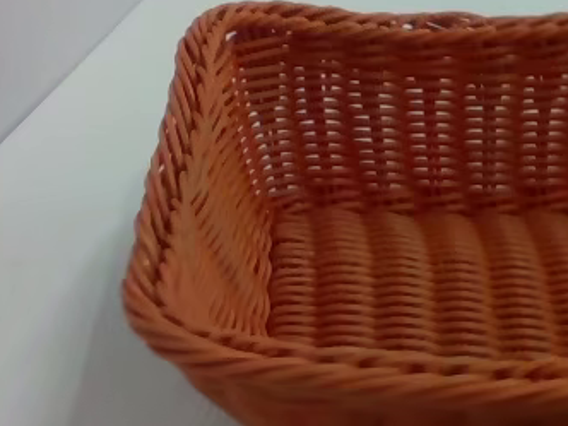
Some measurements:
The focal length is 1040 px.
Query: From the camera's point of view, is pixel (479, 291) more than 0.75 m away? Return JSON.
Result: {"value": false}
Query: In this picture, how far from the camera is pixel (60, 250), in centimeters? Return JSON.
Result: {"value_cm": 46.6}
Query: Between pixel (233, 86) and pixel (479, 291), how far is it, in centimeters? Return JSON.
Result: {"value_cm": 13.5}
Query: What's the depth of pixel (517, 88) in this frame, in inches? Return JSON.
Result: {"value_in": 17.4}
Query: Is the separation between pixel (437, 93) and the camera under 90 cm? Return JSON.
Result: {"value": true}
